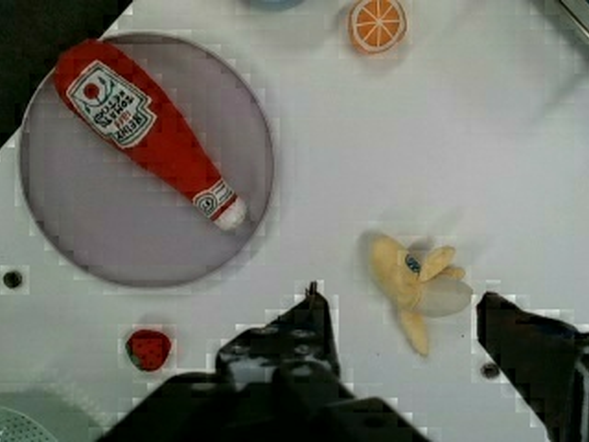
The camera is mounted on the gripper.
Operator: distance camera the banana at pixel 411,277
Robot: That's 56.6 centimetres.
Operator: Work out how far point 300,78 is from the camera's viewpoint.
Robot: I'd say 58.0 centimetres.
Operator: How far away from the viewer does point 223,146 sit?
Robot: Approximately 57.5 centimetres.
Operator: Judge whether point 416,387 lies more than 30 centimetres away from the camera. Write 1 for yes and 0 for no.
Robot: 1
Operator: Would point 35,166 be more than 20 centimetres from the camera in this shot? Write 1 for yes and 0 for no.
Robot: 1
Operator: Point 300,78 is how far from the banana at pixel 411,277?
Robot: I get 23.0 centimetres.
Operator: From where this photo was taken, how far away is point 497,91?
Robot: About 58.1 centimetres.
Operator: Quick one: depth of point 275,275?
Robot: Point 275,275 sits about 57.4 centimetres away.
